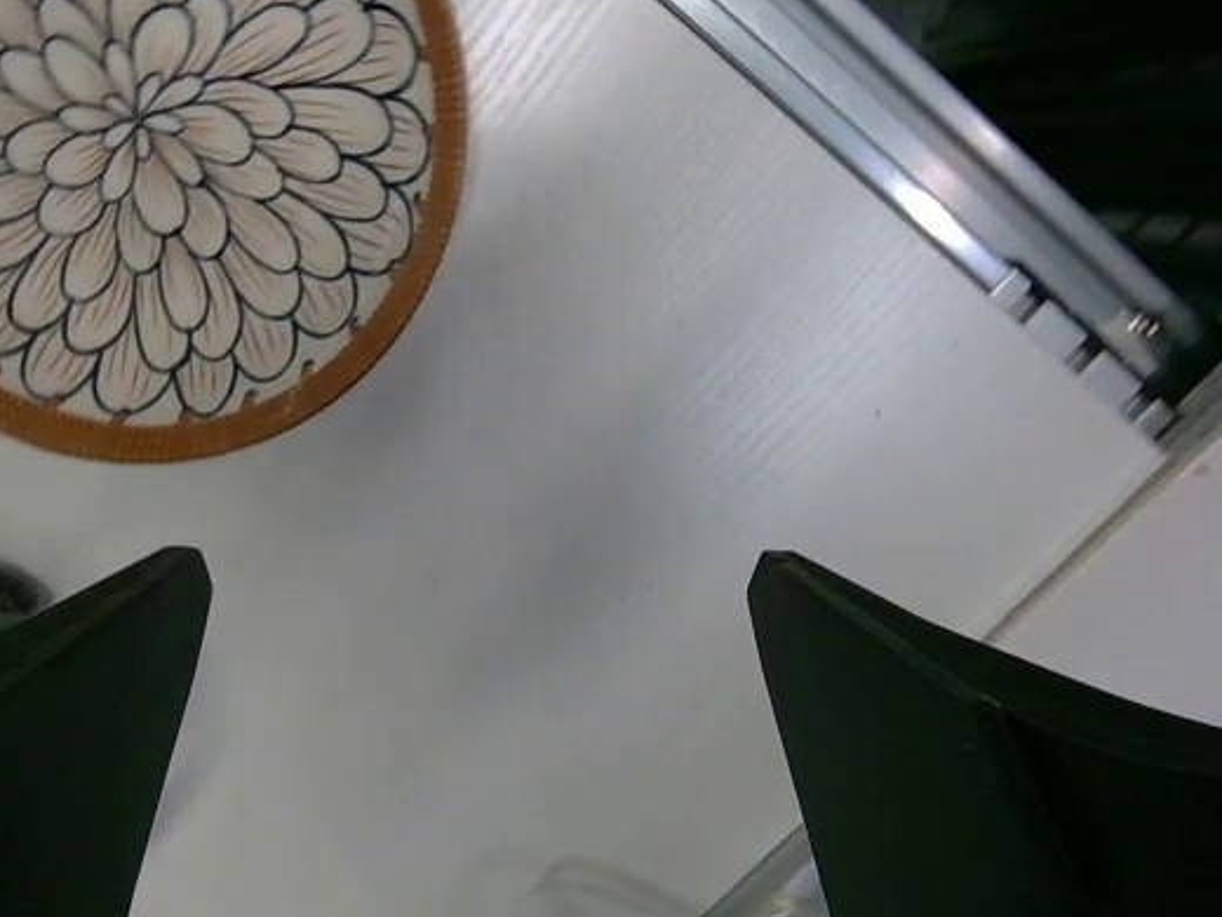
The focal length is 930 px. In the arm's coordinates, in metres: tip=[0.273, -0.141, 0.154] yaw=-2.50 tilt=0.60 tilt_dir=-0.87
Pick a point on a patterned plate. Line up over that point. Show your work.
Patterned plate: at (106, 132)
Spot straight below the gripper: (495, 374)
Error right in the image ≈ -0.122 m
Error up in the image ≈ 0.080 m
Image right, in the arm's axes = (cos(yaw), sin(yaw)) = (cos(-2.50), sin(-2.50)) = (-0.801, -0.598)
Image up, in the arm's axes = (-sin(yaw), cos(yaw)) = (0.598, -0.801)
Move = error right * image right + error up * image up = -0.122 * (-0.801, -0.598) + 0.080 * (0.598, -0.801) = (0.146, 0.009) m
Target = tip + move = (0.273, -0.141) + (0.146, 0.009) = (0.419, -0.132) m
Length of the move = sqrt(0.146^2 + 0.009^2) = 0.146 m
Lined up before the move (within 0.02 m)? 0.146 >= 0.02, so no
